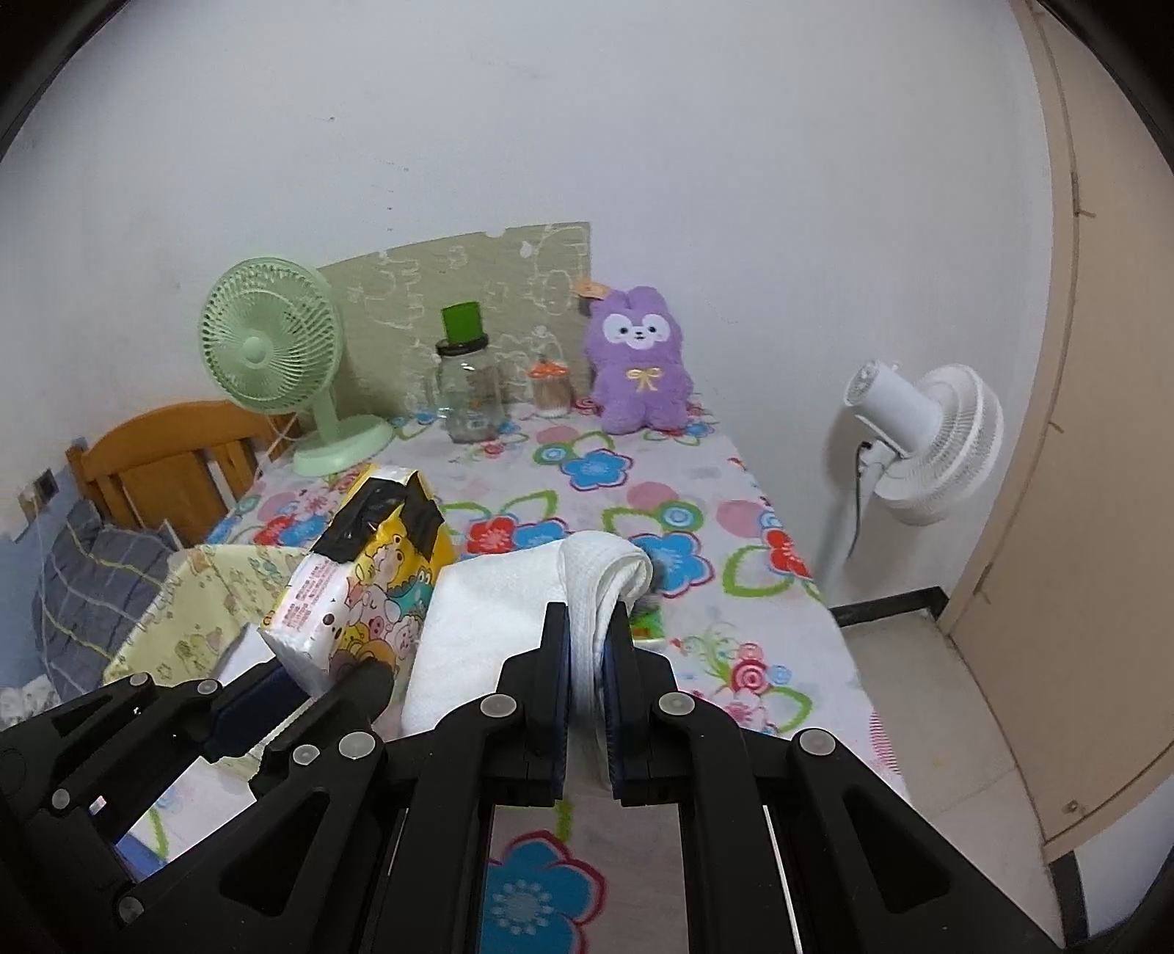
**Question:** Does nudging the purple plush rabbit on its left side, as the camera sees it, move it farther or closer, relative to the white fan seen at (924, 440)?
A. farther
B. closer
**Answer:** B

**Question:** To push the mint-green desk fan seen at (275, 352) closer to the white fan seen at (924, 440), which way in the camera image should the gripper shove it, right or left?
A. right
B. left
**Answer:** A

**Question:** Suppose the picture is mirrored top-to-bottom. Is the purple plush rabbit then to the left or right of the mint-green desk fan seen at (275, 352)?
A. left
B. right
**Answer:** B

